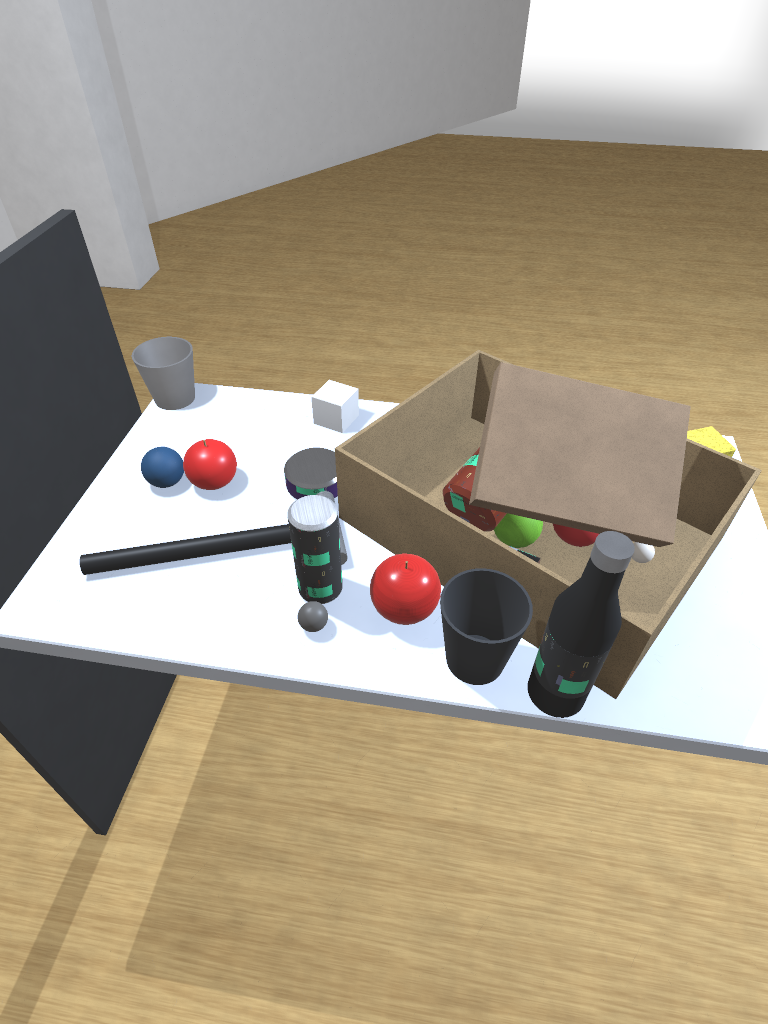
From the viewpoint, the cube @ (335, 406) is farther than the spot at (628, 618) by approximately 35.3 cm.
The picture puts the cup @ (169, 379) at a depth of 95.4 cm.
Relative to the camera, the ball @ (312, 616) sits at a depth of 68.6 cm.
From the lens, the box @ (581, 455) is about 67.7 cm away.
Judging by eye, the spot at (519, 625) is 63.4 cm from the camera.
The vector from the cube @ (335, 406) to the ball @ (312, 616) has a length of 36.7 cm.
